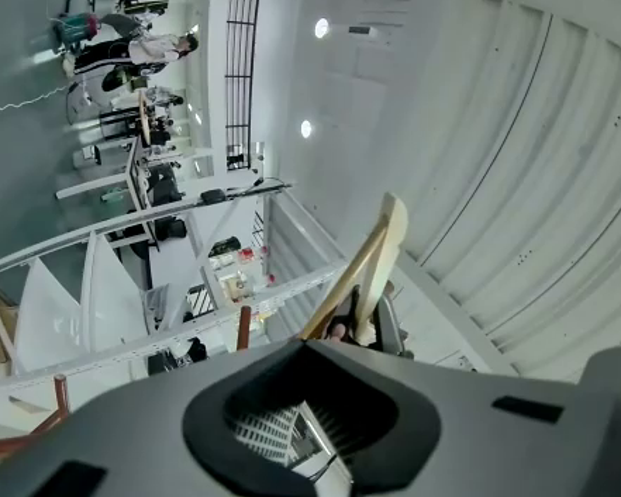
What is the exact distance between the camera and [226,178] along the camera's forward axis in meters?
5.463

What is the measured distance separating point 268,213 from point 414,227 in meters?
1.087

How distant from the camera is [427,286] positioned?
1.419m

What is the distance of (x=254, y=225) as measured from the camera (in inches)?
213.41

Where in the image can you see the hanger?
[375, 256]

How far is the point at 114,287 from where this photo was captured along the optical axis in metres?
0.659

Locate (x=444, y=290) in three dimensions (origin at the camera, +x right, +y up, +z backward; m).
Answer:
(0.987, -0.316, -1.418)

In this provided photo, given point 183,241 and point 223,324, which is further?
point 183,241

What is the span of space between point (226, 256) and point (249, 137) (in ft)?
18.229

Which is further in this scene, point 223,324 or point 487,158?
point 487,158

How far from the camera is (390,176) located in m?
1.559

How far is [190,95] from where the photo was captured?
160.73 inches

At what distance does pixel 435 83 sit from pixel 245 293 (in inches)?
61.62

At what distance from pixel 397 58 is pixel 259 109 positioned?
15.195 ft

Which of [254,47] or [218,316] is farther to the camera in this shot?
[254,47]

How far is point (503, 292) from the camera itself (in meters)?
1.058

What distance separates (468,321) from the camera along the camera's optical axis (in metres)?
1.257

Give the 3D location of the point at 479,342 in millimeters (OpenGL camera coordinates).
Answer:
(1131, -639, -1152)
